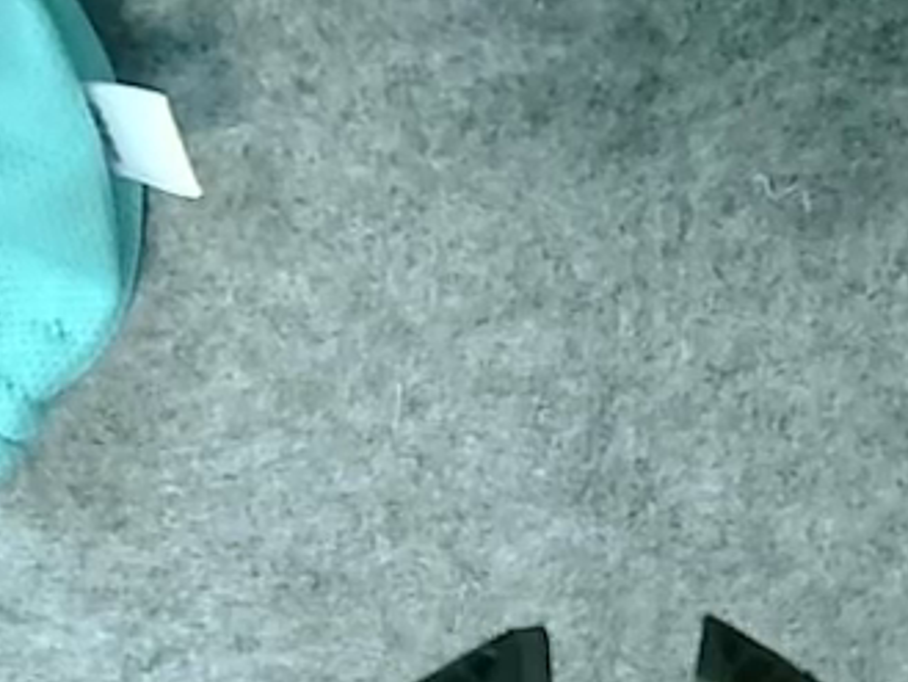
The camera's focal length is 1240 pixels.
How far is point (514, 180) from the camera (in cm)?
17.3
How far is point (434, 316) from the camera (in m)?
0.181
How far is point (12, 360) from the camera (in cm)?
16.7
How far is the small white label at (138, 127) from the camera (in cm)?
15.0
